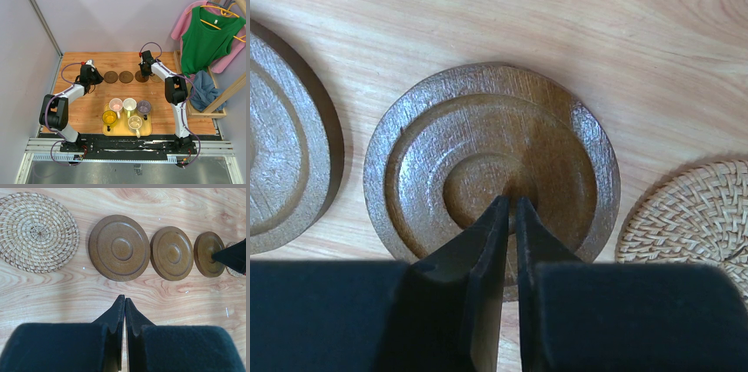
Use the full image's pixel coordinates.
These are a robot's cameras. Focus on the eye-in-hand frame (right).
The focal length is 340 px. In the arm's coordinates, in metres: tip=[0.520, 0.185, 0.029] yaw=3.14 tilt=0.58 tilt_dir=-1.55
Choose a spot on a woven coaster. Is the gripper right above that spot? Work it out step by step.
Woven coaster: at (721, 233)
Going straight down, the gripper lands at: (512, 200)
Error right in the image ≈ 0.097 m
Error up in the image ≈ -0.017 m
Image right, in the arm's axes = (cos(yaw), sin(yaw)) = (cos(3.14), sin(3.14)) = (-1.000, 0.002)
Image up, in the arm's axes = (-sin(yaw), cos(yaw)) = (-0.002, -1.000)
Move = error right × image right + error up × image up = 0.097 × (-1.000, 0.002) + (-0.017) × (-0.002, -1.000) = (-0.097, 0.017) m
Target = tip + move = (0.520, 0.185) + (-0.097, 0.017) = (0.423, 0.202) m
Distance to move = √((-0.097)² + 0.017²) = 0.098 m
Lined up (within 0.02 m)? 0.098 ≥ 0.02, so no
